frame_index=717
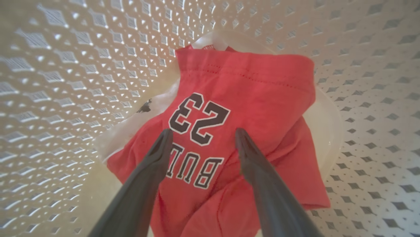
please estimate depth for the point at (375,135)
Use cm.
10.7 cm
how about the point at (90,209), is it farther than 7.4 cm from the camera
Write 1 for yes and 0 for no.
1
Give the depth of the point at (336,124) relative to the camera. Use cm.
13.3 cm
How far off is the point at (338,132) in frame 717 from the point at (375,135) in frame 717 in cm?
2.8 cm
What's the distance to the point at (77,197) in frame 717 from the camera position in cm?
14.0 cm
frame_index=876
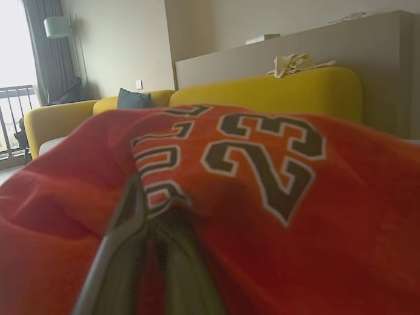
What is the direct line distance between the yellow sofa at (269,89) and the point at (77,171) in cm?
142.6 cm
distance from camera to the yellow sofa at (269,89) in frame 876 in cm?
145.6 cm
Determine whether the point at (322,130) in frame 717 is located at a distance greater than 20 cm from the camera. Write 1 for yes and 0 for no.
0
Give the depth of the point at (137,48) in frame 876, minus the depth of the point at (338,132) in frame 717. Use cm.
220.2 cm
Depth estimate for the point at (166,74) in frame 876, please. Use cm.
219.2 cm
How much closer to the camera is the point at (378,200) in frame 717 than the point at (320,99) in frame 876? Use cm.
123.2 cm
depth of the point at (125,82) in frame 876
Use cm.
254.5 cm
